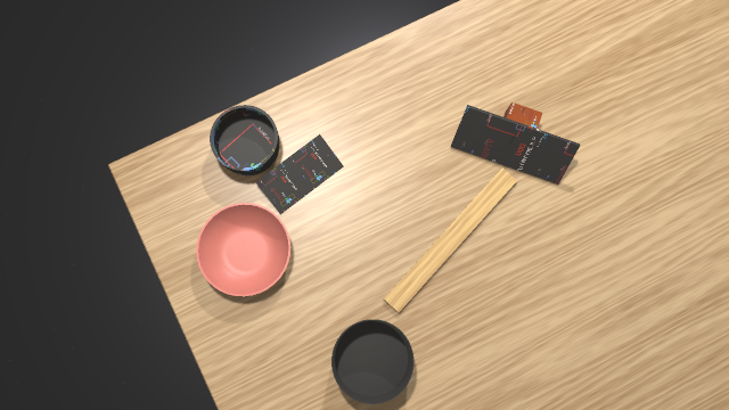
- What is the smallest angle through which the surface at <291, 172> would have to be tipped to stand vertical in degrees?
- 75°.
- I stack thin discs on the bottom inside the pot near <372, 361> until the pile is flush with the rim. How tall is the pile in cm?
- 6 cm.
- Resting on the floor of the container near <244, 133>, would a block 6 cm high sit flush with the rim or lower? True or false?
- False.
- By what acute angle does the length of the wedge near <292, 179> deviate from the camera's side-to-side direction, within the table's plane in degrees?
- 38°.
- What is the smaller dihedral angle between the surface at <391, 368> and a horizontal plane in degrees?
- 0°.
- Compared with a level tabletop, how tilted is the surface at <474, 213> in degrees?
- 0°.
